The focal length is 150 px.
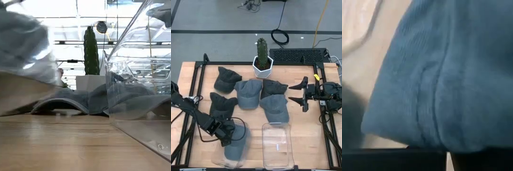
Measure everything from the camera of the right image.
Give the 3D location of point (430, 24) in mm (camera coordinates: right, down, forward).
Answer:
(2, -47, 118)

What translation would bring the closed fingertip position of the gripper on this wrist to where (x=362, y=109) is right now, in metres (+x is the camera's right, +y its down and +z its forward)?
(-0.075, 0.004, 0.041)

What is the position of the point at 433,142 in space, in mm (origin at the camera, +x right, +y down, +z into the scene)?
(2, 23, 61)

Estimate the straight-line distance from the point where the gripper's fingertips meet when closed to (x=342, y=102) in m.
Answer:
0.102

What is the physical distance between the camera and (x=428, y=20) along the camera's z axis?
120 mm

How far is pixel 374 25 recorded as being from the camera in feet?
0.499

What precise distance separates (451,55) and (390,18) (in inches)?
3.48

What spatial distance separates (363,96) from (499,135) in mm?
128

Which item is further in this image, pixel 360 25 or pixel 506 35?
pixel 360 25

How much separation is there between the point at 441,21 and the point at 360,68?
0.294 ft

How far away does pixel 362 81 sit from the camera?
151mm

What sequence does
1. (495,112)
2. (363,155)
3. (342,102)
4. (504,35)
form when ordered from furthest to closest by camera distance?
(342,102)
(504,35)
(495,112)
(363,155)

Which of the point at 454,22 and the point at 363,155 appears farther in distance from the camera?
the point at 454,22

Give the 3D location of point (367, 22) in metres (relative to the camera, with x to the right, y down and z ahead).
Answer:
(-0.059, -0.062, 0.152)

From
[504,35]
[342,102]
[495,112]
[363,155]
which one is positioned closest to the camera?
[363,155]

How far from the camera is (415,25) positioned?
11.7 centimetres

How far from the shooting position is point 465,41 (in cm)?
10.7

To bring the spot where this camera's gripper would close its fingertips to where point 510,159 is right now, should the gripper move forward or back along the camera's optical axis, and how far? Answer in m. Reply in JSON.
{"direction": "back", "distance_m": 0.074}

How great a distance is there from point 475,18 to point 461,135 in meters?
0.090

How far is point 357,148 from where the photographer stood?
0.135 meters

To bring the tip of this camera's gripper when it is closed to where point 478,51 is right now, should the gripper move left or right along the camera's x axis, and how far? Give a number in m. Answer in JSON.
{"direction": "right", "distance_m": 0.022}

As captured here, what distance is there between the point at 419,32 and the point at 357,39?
0.074 m

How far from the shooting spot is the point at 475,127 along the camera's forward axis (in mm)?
68

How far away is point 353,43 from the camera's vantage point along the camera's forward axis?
0.151 meters

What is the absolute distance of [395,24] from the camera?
15.3 cm

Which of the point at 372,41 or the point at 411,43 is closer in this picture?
the point at 411,43

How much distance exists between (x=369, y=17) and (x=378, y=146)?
0.416 feet
